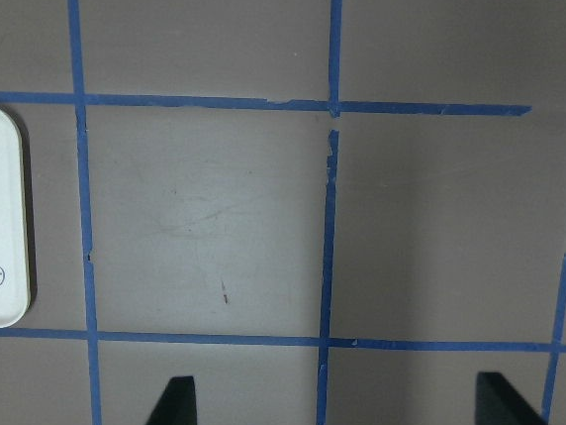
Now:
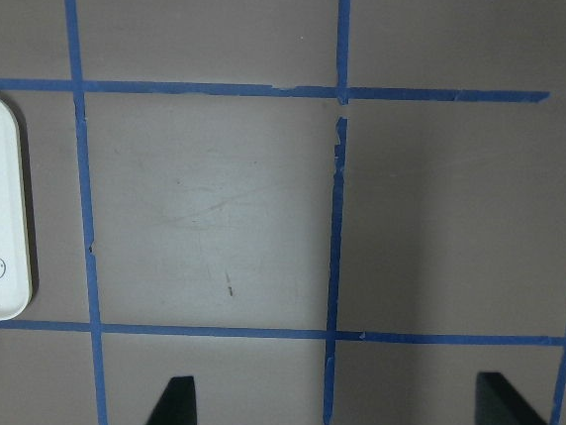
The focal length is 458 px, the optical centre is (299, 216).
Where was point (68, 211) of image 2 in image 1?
[68, 220]
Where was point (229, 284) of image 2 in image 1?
[224, 292]
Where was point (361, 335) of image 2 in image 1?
[354, 342]
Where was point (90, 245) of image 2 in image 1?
[88, 253]
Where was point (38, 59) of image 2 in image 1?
[41, 74]
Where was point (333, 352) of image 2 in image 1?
[326, 359]
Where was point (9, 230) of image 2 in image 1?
[9, 238]
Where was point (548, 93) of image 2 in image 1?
[530, 107]
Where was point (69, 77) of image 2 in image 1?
[72, 91]
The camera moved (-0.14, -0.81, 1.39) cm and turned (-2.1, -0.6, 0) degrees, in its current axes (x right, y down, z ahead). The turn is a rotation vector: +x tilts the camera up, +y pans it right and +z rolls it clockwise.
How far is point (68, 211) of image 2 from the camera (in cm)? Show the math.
In image 1: (68, 220)
Lens distortion: small
With the camera's turn undone = (68, 220) rotated by (2.1, 0.6, 0) degrees = (74, 203)
Disparity in y = 203 - 211 = -8 px, too small to triangulate
Depth ≈ 44.7 cm
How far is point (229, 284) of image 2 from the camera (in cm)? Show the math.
In image 1: (224, 292)
Lens distortion: small
With the camera's turn undone = (224, 292) rotated by (2.1, 0.6, 0) degrees = (229, 275)
Disparity in y = 275 - 284 = -9 px, too small to triangulate
Depth ≈ 46.1 cm
